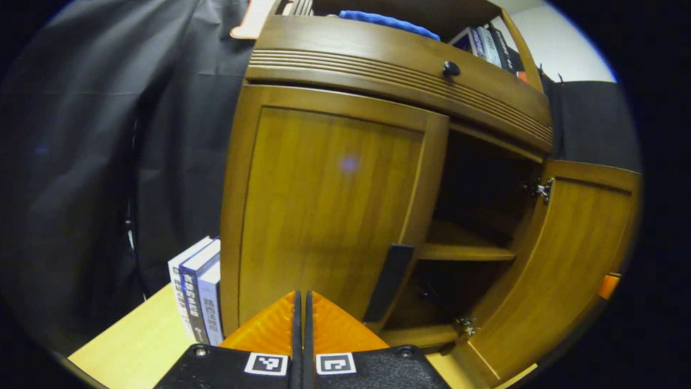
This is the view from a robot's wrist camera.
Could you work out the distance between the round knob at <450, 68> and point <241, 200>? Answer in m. 0.351 metres
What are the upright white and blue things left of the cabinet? They look like thick books standing upright.
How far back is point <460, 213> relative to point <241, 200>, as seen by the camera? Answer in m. 0.317 metres
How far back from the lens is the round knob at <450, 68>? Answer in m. 0.245 metres
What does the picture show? A gripper with orange fingers and square markers faces a brown wooden cabinet with one door open, with books standing beside it and a black curtain-like covering to the left.
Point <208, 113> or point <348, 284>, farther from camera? Point <208, 113>
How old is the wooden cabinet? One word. Unknown
